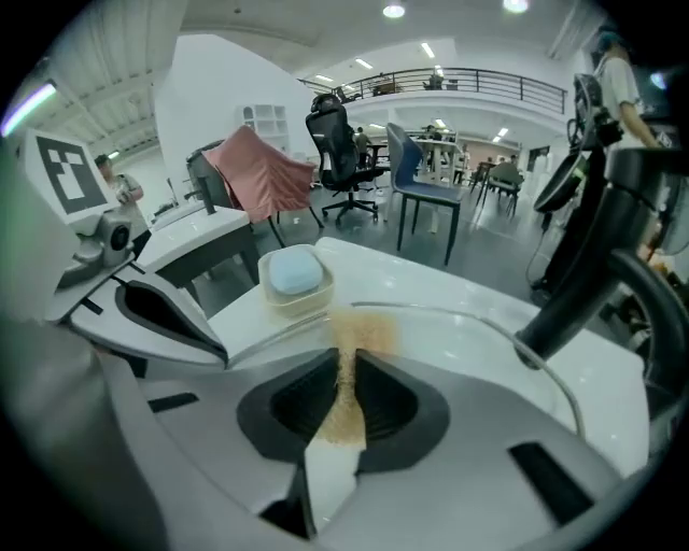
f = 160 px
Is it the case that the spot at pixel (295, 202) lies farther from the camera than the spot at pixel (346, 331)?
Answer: yes
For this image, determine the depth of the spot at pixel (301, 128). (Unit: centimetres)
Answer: From the viewpoint of this photo, the spot at pixel (301, 128) is 272.1 cm away.
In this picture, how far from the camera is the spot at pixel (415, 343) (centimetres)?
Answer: Along the camera's viewing axis, the spot at pixel (415, 343) is 13.1 cm out.
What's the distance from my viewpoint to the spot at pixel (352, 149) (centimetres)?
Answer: The distance between the lens and the spot at pixel (352, 149) is 116.8 cm.
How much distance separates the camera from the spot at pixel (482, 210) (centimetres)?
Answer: The distance from the camera to the spot at pixel (482, 210) is 181.8 cm.
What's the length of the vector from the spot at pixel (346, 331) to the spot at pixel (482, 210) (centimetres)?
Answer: In the real scene, the spot at pixel (346, 331) and the spot at pixel (482, 210) are separated by 273.1 cm, point to point.
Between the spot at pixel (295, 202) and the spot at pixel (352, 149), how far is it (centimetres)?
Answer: A straight line from the spot at pixel (352, 149) to the spot at pixel (295, 202) would be 66.5 cm long.
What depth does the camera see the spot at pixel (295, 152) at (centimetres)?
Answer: The photo places the spot at pixel (295, 152) at a depth of 288.6 cm.
